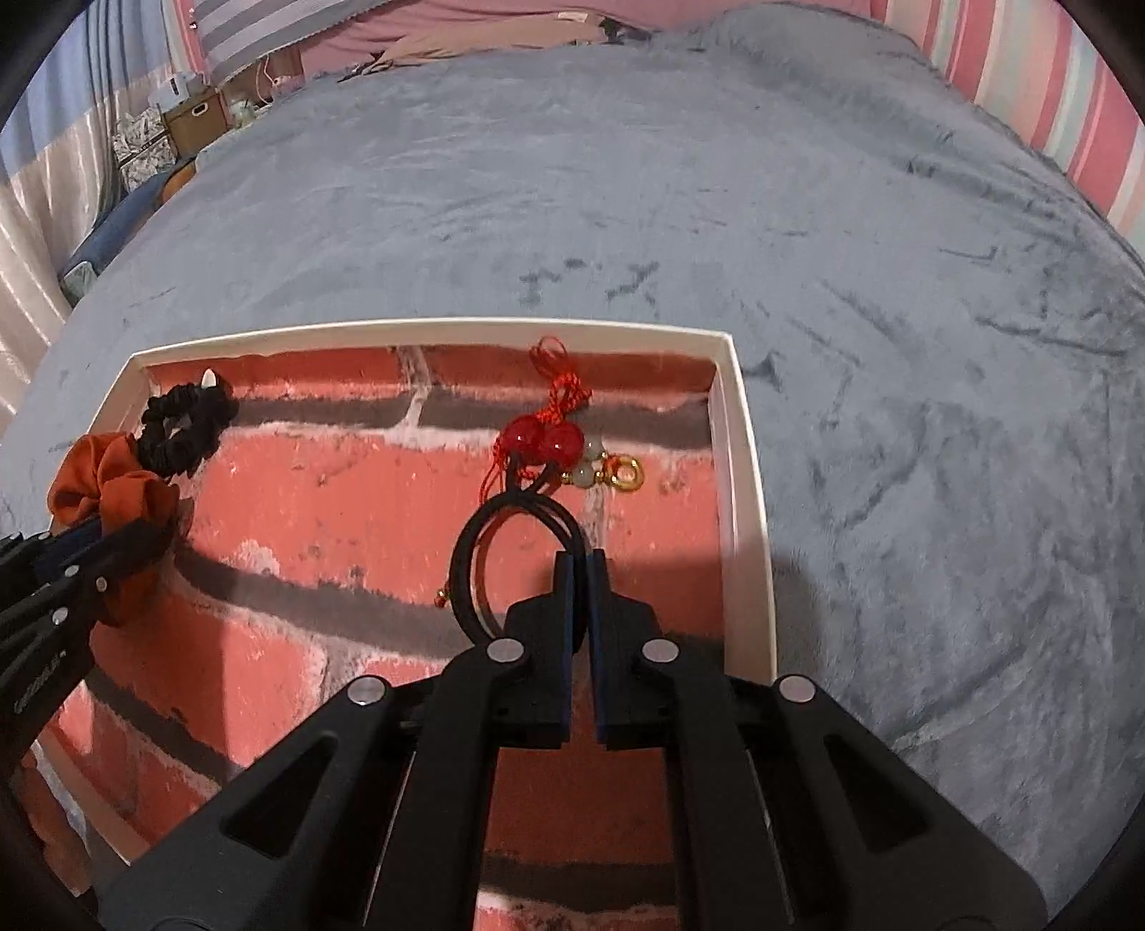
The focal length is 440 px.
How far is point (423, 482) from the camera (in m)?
0.153
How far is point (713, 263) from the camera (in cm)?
21.8
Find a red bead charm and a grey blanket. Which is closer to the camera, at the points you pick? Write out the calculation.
Red bead charm: at (562, 444), depth ≈ 14.5 cm
Grey blanket: at (773, 176), depth ≈ 29.2 cm
Depths: 14.5 < 29.2
Closer: red bead charm
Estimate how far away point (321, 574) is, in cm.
13.4
